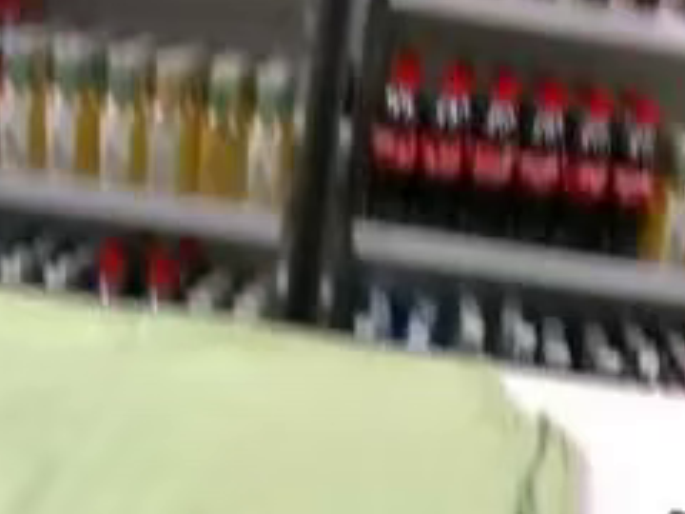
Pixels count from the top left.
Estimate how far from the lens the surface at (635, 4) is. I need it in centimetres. 136.1 cm.
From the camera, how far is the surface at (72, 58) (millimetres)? 1444 mm.
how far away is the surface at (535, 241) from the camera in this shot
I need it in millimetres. 1409 mm.
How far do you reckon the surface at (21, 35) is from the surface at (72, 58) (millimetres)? 84 mm.
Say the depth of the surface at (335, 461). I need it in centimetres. 49.8 cm.
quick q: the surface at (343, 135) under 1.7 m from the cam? Yes.
